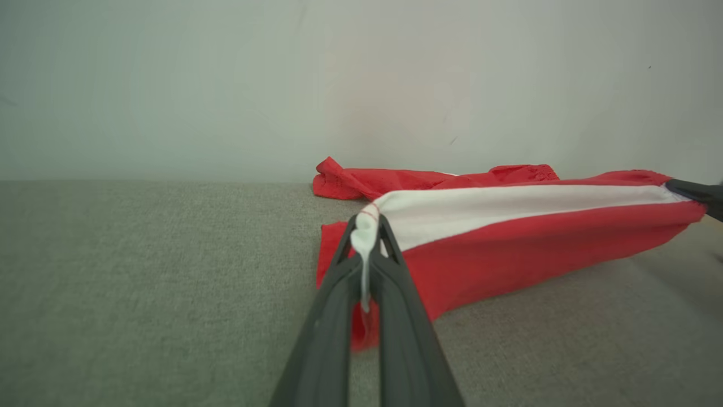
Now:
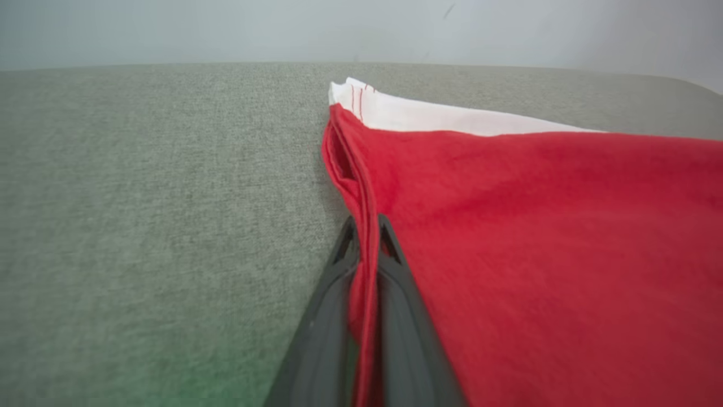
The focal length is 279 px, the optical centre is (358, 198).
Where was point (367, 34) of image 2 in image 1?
[390, 160]
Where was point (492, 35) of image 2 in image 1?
[483, 157]
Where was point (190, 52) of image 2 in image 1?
[253, 172]
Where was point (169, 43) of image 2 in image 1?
[239, 166]
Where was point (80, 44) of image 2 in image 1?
[166, 164]
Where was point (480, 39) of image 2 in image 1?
[474, 161]
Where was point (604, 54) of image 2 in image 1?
[571, 166]
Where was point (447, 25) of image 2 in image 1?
[449, 152]
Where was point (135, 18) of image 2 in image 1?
[217, 148]
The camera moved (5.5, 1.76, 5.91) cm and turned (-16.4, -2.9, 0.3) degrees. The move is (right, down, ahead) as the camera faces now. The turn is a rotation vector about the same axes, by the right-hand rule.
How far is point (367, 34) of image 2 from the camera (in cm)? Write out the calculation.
Match in image 1: (390, 160)
Lens distortion: small
With the camera's turn undone = (390, 160) rotated by (16.4, 2.9, -0.3) degrees = (407, 72)
Shift in x = 407 - 367 = 40 px
Pixels from centre = 407 - 358 = 49 px
Depth = (focal length × move right - pixels from centre × move ahead) / shift = (279 × 5.5 - 49 × 5.91) / 40 = (1534.5 - 289.59) / 40 = 1244.91 / 40 = 31.1 cm
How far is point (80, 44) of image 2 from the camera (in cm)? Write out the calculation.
Match in image 1: (166, 164)
Lens distortion: too large to triangulate
Depth ≈ 24.2 cm
